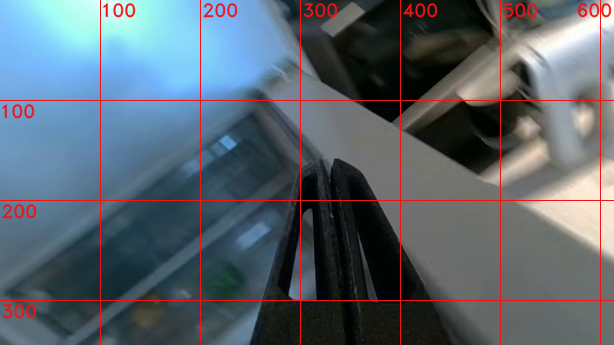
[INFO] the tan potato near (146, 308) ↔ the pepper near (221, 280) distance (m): 0.133
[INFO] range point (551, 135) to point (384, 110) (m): 0.409
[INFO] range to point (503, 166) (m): 0.738
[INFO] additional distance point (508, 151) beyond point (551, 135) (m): 0.139
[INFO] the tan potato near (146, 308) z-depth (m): 0.707
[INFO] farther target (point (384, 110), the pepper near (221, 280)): point (384, 110)
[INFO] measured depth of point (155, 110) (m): 0.546
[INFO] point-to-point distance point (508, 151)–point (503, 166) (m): 0.043
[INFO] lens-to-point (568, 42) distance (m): 0.573
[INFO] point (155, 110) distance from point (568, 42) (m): 0.542
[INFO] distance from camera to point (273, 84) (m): 0.585
